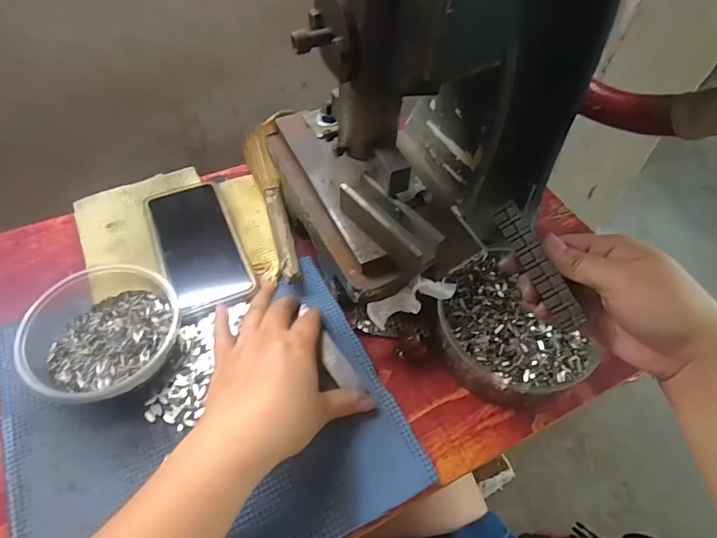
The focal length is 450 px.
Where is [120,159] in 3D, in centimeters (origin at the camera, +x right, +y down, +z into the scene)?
(-33.4, -15.3, 63.8)

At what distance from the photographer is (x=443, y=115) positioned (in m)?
0.409

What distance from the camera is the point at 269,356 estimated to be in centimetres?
30.6

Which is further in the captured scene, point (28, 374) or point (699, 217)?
point (699, 217)

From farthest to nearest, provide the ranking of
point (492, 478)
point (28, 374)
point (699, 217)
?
point (699, 217) → point (492, 478) → point (28, 374)

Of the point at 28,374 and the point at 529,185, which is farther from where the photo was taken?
the point at 529,185

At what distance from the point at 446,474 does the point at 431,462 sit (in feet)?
0.050

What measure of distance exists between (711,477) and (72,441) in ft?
1.443

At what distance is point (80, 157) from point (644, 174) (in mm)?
1966

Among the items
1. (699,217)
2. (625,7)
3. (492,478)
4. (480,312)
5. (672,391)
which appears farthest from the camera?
(699,217)

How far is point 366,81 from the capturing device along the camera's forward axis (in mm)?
288

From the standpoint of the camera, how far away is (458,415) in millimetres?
374

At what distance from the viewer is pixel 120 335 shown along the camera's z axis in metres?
0.369

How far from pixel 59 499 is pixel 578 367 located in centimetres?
40.1

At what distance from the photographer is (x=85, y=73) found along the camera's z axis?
1.853 feet

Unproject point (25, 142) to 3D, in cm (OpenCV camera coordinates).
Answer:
(-42.2, -16.0, 57.6)

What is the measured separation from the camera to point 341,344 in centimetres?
39.6

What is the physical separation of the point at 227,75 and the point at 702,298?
0.599 m

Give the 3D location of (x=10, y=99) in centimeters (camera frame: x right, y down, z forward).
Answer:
(-41.9, -20.4, 54.9)

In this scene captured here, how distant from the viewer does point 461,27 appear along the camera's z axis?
8.99 inches

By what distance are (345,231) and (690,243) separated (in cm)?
161.5

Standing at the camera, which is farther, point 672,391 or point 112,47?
point 112,47

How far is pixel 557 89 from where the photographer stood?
371mm
